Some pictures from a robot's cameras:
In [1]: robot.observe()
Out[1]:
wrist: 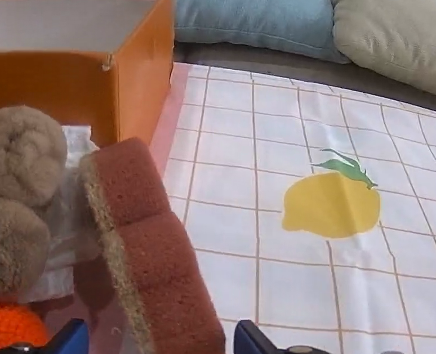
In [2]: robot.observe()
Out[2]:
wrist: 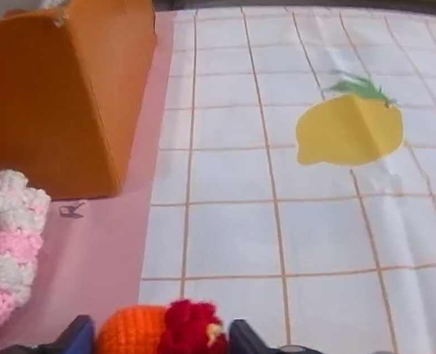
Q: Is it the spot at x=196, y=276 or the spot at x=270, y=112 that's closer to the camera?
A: spot at x=196, y=276
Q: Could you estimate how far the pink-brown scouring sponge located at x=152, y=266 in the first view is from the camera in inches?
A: 6.1
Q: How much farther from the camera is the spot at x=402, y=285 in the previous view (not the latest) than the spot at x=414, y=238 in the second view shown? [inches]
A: 1.8
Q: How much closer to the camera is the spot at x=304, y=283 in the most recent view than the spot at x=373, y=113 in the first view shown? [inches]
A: 9.7
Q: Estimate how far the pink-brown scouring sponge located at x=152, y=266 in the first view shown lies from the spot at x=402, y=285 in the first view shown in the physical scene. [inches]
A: 7.2
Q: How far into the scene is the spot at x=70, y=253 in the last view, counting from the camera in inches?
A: 8.5
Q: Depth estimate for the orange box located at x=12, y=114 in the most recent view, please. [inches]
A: 7.7
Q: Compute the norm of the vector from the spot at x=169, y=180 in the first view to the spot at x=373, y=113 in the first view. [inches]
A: 10.0
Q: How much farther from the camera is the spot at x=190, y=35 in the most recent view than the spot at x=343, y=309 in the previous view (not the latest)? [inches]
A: 6.4
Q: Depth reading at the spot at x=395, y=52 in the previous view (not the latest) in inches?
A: 19.4
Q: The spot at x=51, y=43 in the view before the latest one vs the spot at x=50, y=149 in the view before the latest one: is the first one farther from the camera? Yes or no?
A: yes
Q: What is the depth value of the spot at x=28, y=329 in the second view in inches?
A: 7.1
